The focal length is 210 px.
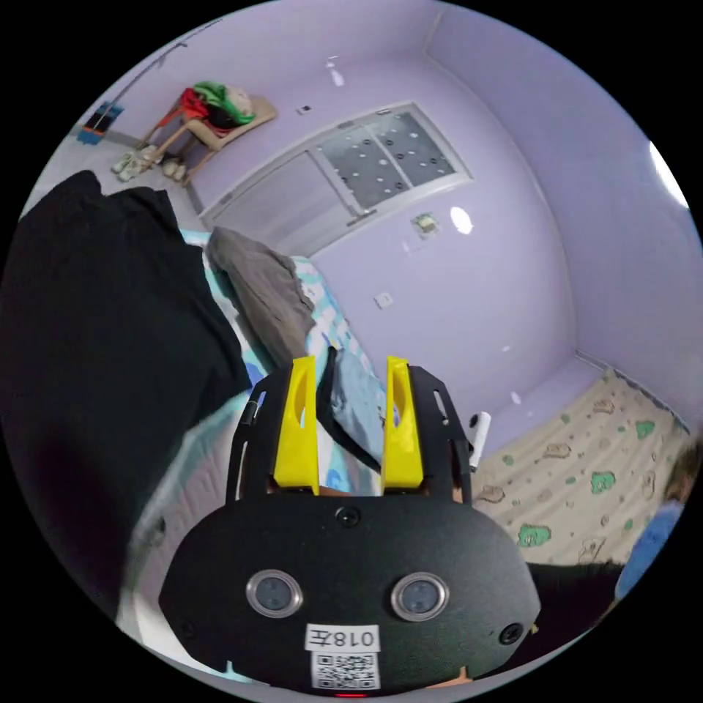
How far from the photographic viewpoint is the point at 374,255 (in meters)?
1.602

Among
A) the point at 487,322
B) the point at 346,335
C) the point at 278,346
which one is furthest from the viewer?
the point at 487,322

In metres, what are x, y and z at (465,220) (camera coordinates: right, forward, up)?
(1.018, 1.465, 1.242)

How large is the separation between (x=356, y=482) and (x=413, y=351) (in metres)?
1.546

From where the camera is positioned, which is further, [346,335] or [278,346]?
[346,335]

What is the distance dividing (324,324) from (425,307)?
1.126 m

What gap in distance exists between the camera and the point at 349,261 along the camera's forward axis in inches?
63.65

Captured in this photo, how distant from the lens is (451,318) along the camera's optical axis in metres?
1.786

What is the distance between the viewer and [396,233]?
1.535m

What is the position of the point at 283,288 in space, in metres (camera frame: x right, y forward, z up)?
(-0.175, 0.473, 0.166)

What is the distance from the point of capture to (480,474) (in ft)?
5.483

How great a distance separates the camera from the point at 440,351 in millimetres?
1901

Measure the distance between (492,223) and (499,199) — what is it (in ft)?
1.034

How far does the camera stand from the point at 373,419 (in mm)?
729

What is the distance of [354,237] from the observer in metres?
1.554

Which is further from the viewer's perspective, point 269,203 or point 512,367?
point 512,367

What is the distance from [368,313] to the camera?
1.765 metres

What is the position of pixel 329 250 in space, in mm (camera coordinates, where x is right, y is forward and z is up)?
(-201, 1590, 887)

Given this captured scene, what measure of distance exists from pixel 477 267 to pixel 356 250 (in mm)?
1130

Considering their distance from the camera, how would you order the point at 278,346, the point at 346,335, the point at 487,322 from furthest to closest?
the point at 487,322 → the point at 346,335 → the point at 278,346

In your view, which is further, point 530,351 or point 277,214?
point 530,351

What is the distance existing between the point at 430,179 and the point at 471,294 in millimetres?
1140

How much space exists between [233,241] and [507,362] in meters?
2.610
